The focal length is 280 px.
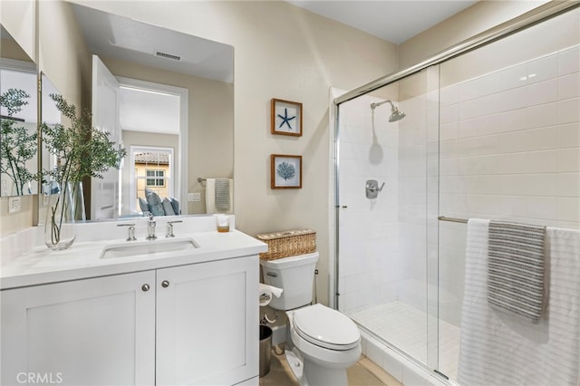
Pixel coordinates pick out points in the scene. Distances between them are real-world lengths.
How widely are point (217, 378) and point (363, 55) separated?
8.60ft

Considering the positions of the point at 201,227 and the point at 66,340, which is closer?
the point at 66,340

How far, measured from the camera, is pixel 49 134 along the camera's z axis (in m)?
1.28

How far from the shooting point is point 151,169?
1644 millimetres

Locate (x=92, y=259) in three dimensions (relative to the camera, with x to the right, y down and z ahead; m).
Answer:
(-0.80, 0.27, 1.12)

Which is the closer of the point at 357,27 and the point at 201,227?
the point at 201,227

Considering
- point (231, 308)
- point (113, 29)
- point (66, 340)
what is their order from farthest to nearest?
point (113, 29)
point (231, 308)
point (66, 340)

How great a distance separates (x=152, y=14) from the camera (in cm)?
164

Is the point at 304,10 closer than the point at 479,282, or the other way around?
the point at 479,282

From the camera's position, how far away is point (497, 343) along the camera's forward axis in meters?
1.36

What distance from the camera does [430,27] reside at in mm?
2416

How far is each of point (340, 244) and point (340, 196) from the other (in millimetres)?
405

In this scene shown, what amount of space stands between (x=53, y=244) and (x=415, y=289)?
2474mm

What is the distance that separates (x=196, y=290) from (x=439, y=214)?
6.14 feet

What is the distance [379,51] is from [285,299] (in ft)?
7.70

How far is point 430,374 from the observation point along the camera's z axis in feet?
5.22

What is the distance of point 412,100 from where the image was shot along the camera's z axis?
7.52 feet

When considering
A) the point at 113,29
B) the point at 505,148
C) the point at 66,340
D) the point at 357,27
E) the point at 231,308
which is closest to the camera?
the point at 66,340

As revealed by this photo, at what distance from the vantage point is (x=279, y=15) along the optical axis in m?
2.07

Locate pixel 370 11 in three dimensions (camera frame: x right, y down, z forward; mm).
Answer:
(639, -1449, 2207)

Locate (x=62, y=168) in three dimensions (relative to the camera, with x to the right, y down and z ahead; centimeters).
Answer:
(-105, -11, 129)

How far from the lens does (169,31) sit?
5.50 feet

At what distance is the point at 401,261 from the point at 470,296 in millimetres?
1029
